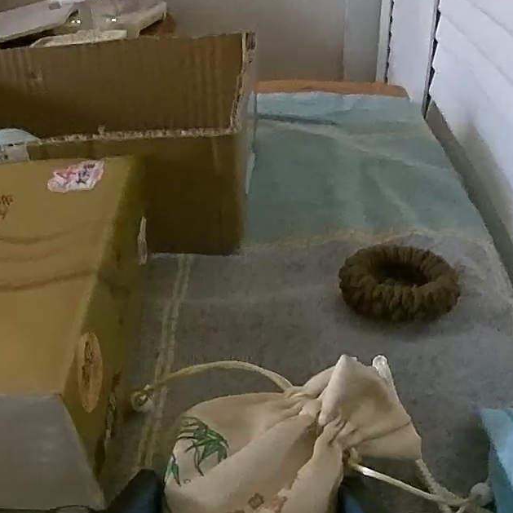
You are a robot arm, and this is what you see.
Edge to edge, the brown scrunchie at (391, 282) spans 5 cm.
Of the pair the cream drawstring pouch at (255, 470) and the brown scrunchie at (391, 282), the one farther out is the brown scrunchie.
The photo places the cardboard box at (174, 101) at a depth of 35 cm.
